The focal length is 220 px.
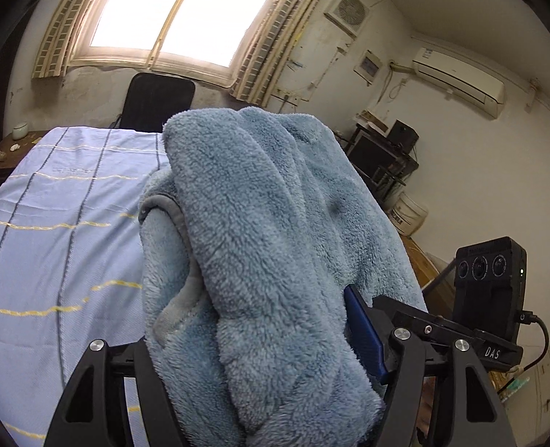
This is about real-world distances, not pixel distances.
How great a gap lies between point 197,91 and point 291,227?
4.839 ft

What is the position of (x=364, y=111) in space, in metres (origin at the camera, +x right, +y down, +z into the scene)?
(0.723, -0.927, 1.570)

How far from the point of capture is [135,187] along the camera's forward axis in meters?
0.38

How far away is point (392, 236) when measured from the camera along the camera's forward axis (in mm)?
123

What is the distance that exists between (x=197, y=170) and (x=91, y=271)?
25.1 centimetres

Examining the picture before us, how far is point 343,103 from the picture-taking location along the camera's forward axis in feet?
5.38

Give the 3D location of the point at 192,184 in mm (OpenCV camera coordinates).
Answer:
(-25, -12, 65)

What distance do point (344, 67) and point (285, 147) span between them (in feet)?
6.14

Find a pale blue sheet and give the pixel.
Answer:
[61,210]

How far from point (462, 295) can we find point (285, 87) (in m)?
1.64

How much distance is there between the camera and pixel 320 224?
0.332ft

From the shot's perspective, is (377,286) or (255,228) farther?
(377,286)

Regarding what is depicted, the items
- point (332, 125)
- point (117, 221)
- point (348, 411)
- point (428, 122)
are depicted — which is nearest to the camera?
point (348, 411)

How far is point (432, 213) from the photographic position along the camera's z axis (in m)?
1.33

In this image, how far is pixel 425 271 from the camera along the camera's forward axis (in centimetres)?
111.4

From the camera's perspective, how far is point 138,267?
0.794ft

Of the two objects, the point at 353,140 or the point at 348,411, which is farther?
the point at 353,140

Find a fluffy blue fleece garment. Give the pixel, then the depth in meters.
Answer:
(265,210), 0.071 meters

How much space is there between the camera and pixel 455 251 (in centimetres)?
116.1
